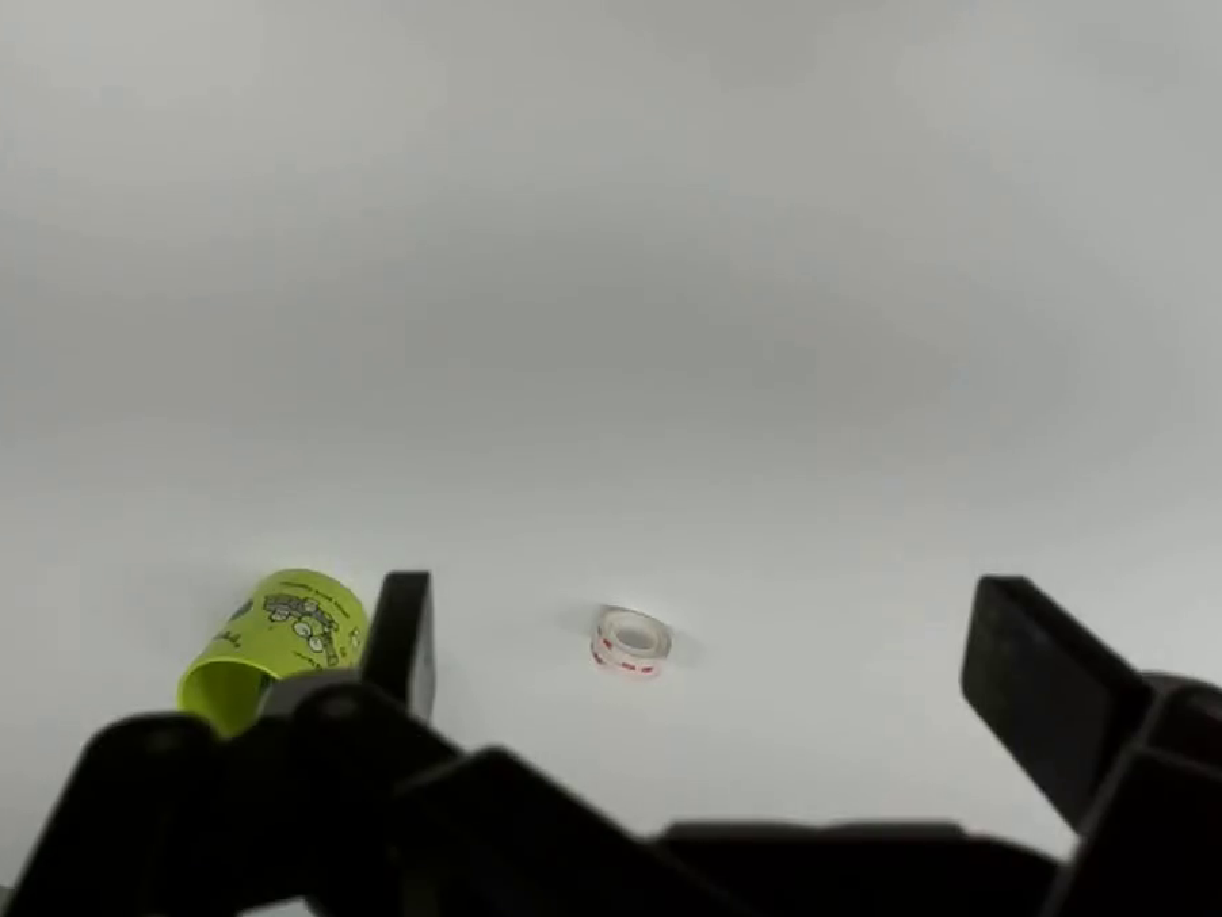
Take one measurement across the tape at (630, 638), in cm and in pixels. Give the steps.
Actual size ≈ 4.7 cm
Edge pixels: (595, 631), (667, 655)
Size in the image = sqrt((667 - 595)^2 + (655 - 631)^2) = 76 px
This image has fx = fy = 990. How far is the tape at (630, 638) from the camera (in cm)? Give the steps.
Depth = focal length * actual size / size in the image = 990 * 4.7 / 76 = 61.2 cm
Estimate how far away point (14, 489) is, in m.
0.65
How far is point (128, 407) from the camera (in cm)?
59.6
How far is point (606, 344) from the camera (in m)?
0.52
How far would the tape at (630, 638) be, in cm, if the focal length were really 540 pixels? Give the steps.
Depth = focal length * actual size / size in the image = 540 * 4.7 / 76 = 33.4 cm
